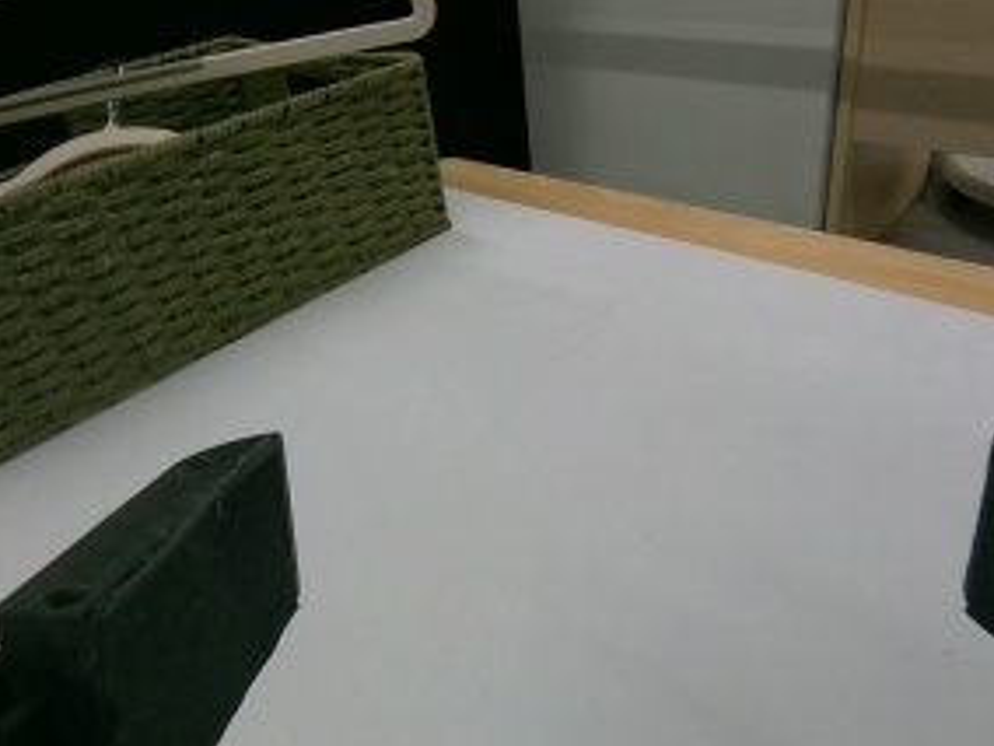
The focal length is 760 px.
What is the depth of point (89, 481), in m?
0.37
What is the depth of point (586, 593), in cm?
28.5
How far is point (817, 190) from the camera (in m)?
1.49
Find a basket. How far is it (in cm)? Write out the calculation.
Location: (138, 190)
Edges: (79, 172), (177, 366)
Span in the image = √((177 - 79)² + (366 - 172)²) = 217 px
True span ≈ 11.3 cm
Depth = focal length × true span / span in the image = 760 × 11.3 / 217 = 39.6 cm
